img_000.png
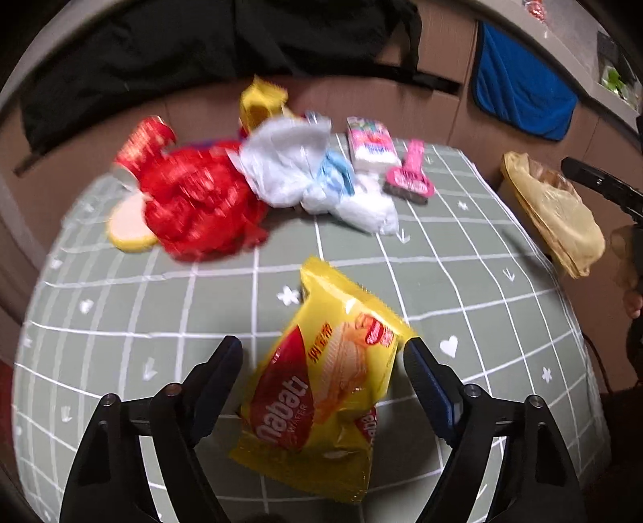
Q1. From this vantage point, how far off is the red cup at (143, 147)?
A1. 21.4 centimetres

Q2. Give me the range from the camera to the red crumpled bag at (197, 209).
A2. 15.3 centimetres

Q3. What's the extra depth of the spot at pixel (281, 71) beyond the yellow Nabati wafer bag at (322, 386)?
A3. 11.9 centimetres

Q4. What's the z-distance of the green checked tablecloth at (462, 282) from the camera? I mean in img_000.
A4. 17.8 centimetres

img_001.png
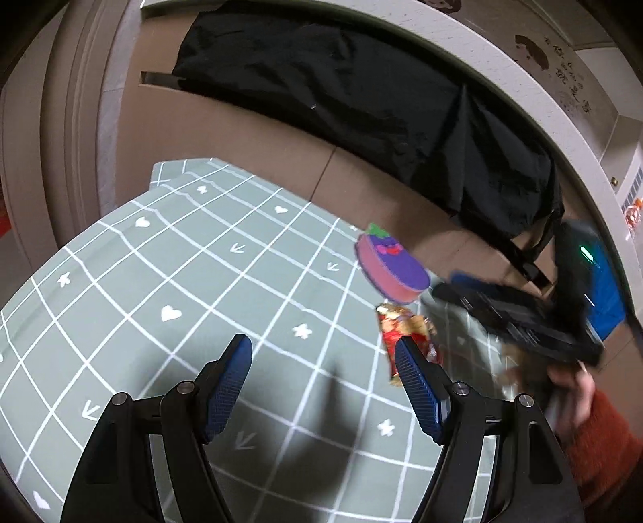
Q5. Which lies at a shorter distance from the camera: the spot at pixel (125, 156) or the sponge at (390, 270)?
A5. The sponge at (390, 270)

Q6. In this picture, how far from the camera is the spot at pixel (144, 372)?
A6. 11.8 centimetres

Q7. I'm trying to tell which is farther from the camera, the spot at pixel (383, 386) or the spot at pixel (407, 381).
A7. The spot at pixel (383, 386)

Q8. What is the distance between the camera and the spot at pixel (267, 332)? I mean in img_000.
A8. 14.7 centimetres

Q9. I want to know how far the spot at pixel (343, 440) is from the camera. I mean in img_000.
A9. 9.4 centimetres

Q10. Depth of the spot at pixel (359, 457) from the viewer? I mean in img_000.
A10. 9.0 centimetres

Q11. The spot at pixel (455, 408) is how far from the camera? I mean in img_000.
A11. 6.4 centimetres

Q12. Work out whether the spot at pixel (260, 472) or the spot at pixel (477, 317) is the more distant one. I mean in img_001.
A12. The spot at pixel (477, 317)

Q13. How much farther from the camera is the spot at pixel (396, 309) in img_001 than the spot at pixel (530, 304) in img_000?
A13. 8.6 centimetres

